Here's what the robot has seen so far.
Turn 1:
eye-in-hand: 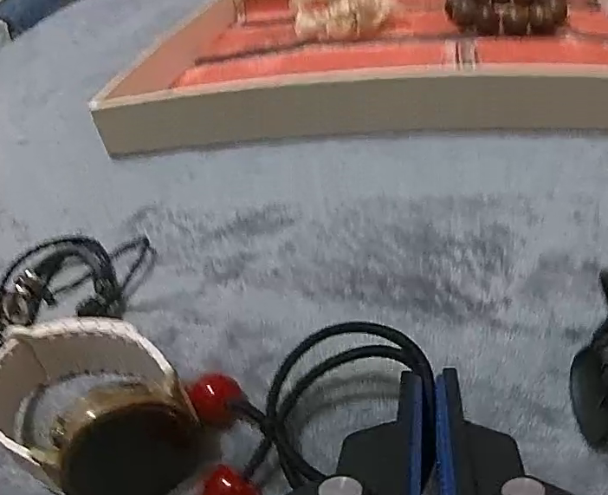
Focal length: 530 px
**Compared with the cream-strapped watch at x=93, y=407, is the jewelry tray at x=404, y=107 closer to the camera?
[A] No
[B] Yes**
A

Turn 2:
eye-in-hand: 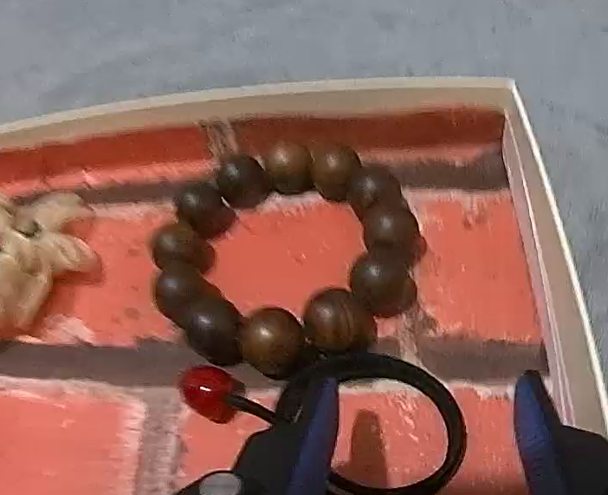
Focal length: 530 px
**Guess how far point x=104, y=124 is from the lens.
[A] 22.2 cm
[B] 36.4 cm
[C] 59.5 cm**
A

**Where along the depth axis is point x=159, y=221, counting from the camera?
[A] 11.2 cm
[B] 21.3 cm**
B

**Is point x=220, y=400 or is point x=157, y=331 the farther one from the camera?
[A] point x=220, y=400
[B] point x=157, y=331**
B

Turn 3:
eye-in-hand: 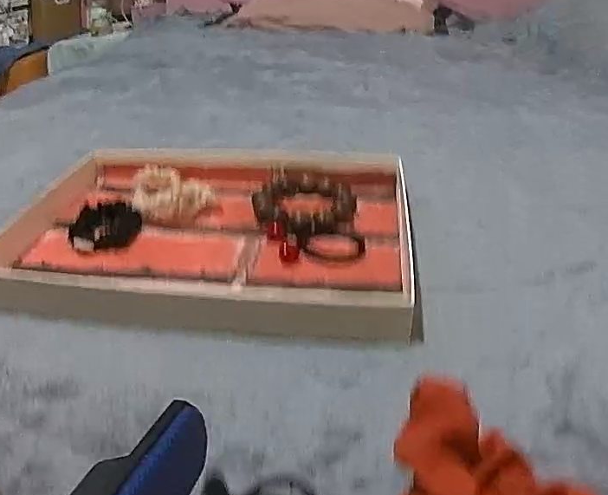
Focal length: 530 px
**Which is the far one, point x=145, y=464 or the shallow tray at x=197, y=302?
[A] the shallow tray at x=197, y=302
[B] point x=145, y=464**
A

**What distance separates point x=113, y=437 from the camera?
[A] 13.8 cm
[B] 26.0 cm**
B

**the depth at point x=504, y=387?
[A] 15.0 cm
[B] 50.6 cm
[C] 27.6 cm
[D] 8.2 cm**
C

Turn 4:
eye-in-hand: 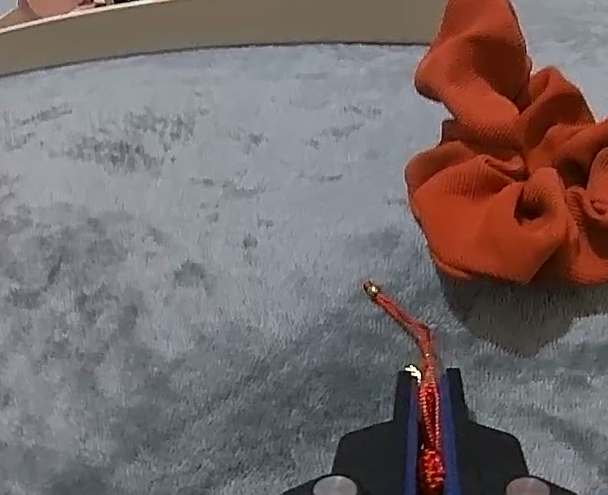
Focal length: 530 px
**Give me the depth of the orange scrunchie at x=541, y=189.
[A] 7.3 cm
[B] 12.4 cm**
B

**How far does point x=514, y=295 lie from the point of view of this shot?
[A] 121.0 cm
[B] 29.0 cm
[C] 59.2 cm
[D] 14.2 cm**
D

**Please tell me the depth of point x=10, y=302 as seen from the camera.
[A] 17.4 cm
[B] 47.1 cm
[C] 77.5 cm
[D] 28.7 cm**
A

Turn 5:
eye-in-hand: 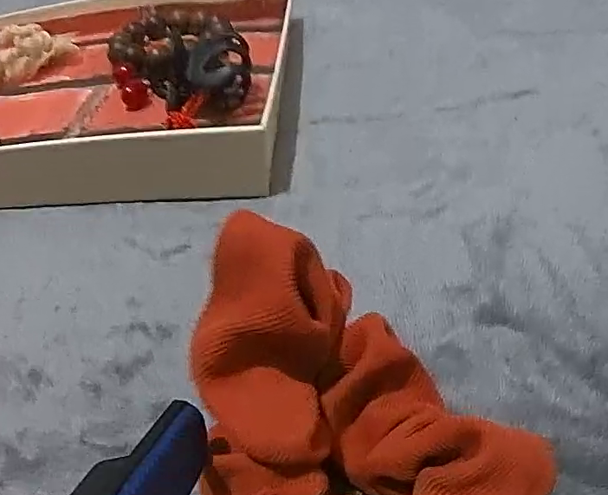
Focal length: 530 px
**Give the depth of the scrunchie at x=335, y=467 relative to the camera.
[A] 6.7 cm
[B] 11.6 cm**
B

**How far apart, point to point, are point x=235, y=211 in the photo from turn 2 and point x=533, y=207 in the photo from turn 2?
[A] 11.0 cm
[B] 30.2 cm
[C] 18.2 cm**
A

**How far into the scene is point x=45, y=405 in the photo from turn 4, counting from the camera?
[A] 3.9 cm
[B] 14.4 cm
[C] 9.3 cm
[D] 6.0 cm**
B

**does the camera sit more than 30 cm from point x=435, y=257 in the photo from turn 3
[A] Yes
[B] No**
A

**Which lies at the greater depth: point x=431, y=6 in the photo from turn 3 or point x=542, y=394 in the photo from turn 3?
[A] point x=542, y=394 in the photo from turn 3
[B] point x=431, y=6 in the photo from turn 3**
B

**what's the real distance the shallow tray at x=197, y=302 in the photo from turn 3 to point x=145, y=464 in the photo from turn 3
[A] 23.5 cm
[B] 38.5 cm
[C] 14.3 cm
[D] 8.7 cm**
A

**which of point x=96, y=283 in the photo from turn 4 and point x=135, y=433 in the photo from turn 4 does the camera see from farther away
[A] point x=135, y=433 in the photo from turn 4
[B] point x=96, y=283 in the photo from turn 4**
B

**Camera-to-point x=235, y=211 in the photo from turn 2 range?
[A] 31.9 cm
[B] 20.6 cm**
B

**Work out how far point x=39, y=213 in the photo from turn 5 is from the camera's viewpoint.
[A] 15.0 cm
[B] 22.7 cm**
B

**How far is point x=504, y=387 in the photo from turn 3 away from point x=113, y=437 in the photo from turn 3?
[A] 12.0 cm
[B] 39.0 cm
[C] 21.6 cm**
C

